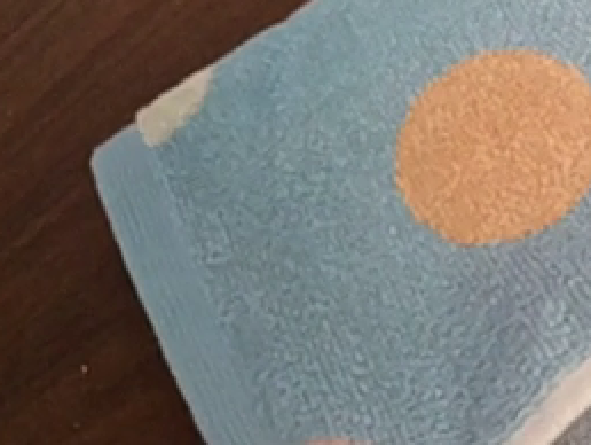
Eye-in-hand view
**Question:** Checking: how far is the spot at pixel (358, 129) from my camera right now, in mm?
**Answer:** About 166 millimetres.

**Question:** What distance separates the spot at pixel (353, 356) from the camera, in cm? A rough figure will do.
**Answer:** About 15 centimetres.

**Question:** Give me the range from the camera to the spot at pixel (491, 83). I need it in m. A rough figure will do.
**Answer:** About 0.16 metres.

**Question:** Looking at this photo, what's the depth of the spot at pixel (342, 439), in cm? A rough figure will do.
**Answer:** About 15 centimetres.

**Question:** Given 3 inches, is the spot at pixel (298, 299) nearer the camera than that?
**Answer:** No.

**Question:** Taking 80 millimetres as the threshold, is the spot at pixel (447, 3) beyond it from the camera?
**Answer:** Yes.

